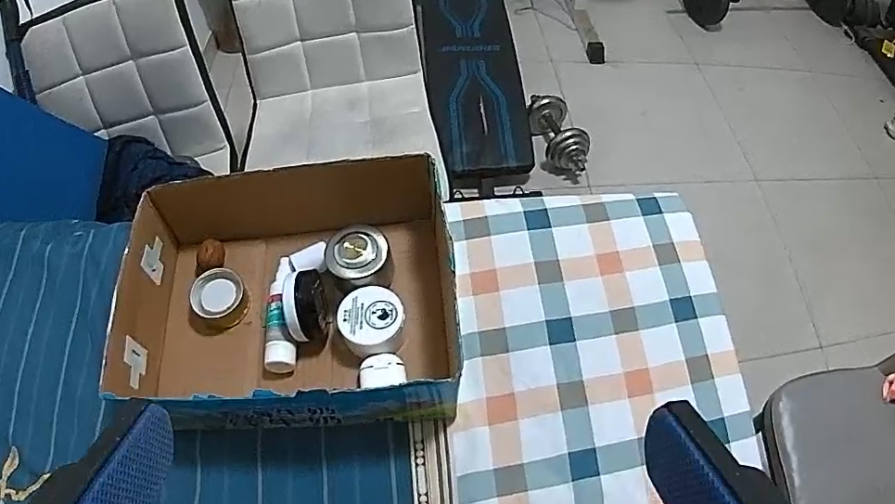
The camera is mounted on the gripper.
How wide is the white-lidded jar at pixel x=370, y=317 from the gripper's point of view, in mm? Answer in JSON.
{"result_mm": 68}
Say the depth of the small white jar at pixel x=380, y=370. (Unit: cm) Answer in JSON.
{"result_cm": 53.8}
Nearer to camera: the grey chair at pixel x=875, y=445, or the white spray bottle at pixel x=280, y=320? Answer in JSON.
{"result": "white spray bottle"}
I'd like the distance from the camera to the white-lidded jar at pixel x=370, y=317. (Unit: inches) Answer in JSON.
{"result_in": 21.8}
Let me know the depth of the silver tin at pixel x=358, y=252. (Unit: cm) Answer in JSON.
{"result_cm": 58.1}
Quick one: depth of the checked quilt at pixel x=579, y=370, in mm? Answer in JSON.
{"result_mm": 548}
